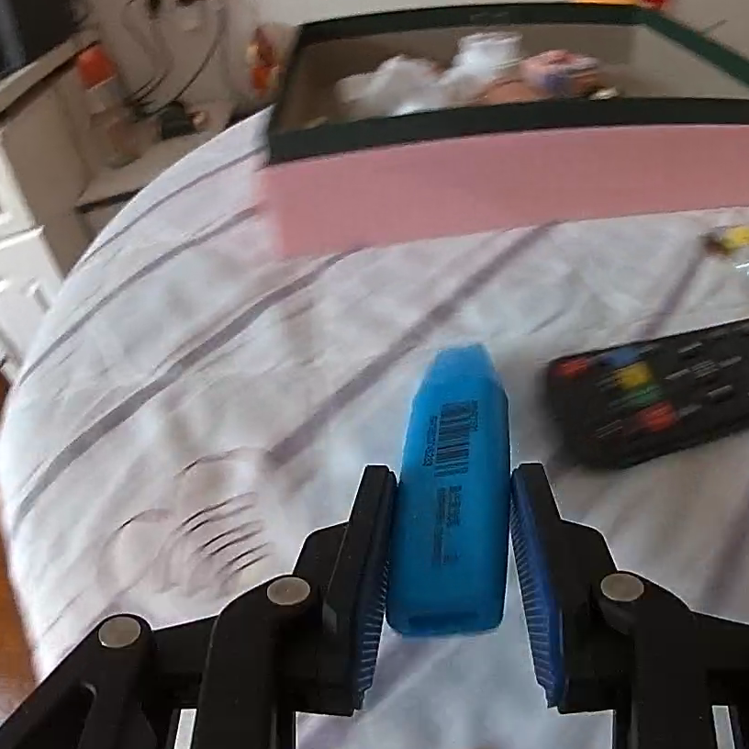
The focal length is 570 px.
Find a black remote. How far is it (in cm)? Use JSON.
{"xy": [636, 401], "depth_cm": 16.3}
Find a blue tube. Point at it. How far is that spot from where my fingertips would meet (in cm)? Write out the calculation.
Where the fingertips would meet: pixel (445, 484), depth ≈ 13.1 cm
Blue tube: pixel (448, 542), depth ≈ 9.9 cm
Ahead = object depth − fingertip depth = 9.9 − 13.1 = -3.2 cm
Right of the fingertips ≈ 0.1 cm
Down from the fingertips ≈ 0.3 cm
Distance = √(ahead² + right² + down²) = √((-3.2)² + 0.1² + 0.3²) = 3.2 cm
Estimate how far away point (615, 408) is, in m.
0.16
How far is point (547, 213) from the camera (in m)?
0.25
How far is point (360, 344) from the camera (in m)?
0.20
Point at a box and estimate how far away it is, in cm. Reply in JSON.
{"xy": [702, 128], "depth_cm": 22.9}
